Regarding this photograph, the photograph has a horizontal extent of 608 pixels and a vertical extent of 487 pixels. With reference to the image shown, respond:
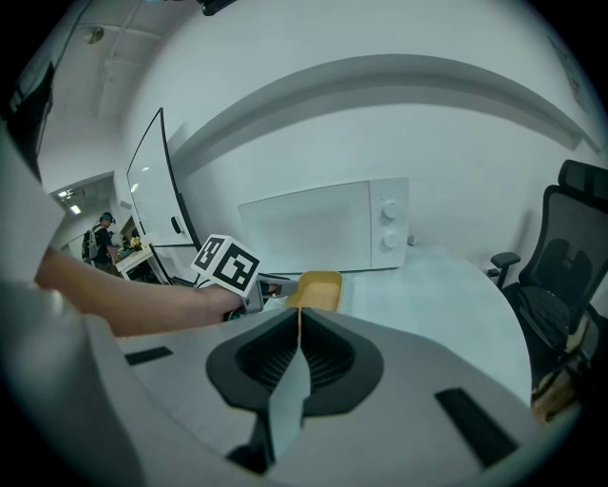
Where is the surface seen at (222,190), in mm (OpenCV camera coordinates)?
(-562, -346, 885)

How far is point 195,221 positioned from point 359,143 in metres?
1.40

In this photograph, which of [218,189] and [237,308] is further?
[218,189]

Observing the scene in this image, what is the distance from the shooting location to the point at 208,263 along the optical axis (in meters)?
0.17

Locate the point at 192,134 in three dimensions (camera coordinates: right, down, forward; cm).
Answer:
(-66.7, -63.5, 60.7)

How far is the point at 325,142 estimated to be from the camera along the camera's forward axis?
0.59 metres

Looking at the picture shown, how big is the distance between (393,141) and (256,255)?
71.2cm

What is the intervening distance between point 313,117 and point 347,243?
62.0 centimetres

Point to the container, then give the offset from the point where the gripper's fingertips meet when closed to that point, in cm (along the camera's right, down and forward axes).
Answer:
(316, 289), offset (4.1, 8.0, 27.2)

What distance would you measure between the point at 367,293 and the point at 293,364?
23.3cm

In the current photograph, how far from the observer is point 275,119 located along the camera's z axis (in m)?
0.60

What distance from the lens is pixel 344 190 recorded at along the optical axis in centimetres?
31.2

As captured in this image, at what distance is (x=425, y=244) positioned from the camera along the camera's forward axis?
0.45 meters

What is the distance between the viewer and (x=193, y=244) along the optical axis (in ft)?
2.54

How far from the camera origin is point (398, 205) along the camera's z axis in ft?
0.96

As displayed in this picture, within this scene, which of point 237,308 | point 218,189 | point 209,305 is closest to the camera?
point 209,305

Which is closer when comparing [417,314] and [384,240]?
[417,314]

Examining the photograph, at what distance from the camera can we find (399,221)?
30.9 centimetres
